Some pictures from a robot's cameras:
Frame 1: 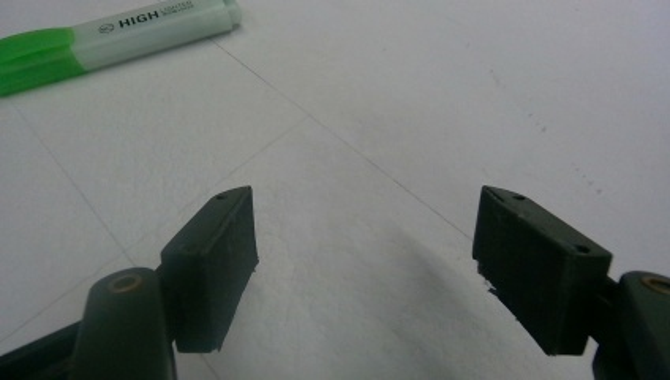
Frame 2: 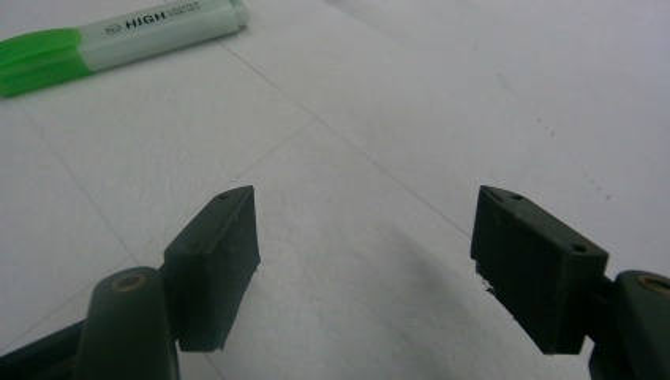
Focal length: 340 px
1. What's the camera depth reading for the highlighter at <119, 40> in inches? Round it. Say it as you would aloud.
Six inches
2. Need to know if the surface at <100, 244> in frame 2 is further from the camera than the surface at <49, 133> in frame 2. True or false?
False
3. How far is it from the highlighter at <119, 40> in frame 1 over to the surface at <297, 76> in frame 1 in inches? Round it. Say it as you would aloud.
Three inches
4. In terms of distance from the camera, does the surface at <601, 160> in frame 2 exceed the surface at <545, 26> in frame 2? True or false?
False
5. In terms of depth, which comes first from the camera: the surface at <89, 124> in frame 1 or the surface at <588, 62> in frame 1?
The surface at <89, 124> in frame 1
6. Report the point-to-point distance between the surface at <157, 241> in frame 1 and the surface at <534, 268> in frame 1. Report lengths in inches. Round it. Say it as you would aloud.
Five inches
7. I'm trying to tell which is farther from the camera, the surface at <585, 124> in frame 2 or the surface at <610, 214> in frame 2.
The surface at <585, 124> in frame 2
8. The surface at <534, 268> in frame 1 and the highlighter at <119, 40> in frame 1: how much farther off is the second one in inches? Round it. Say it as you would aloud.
Four inches
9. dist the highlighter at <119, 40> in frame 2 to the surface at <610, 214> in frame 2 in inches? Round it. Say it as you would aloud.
Nine inches
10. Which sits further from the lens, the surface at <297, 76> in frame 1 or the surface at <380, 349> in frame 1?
The surface at <297, 76> in frame 1
